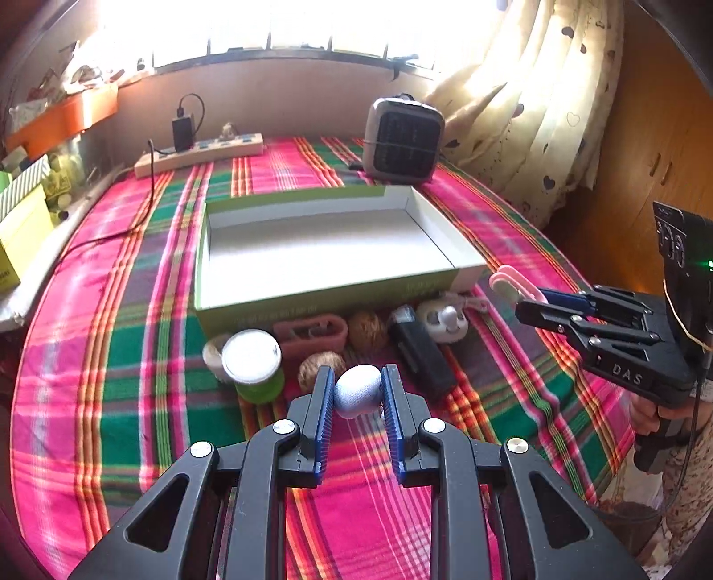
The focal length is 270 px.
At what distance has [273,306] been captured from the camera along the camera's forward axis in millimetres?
172

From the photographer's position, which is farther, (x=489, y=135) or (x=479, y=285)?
(x=489, y=135)

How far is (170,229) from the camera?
253 millimetres

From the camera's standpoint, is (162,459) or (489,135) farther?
(489,135)

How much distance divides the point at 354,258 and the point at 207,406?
18.0cm

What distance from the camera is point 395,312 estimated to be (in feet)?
0.621

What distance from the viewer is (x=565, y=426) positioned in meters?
0.164

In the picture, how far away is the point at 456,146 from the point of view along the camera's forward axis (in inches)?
23.54

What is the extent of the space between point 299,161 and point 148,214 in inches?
10.23

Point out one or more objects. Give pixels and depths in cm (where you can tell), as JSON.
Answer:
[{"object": "plaid bench", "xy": [112, 357]}, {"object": "pale egg-shaped ball", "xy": [358, 391], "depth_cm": 10.4}]

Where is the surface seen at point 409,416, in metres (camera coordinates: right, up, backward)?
(0.017, -0.035, -0.080)

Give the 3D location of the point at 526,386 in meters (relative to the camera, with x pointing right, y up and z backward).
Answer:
(0.141, -0.069, -0.190)

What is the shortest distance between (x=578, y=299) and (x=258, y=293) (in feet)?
0.822

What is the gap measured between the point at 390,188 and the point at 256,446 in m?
0.304

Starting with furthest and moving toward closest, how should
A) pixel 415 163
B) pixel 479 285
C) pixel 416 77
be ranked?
1. pixel 416 77
2. pixel 415 163
3. pixel 479 285

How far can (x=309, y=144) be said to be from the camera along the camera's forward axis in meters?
0.497

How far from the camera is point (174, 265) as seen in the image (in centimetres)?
22.0

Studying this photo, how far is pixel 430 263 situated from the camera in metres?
0.271
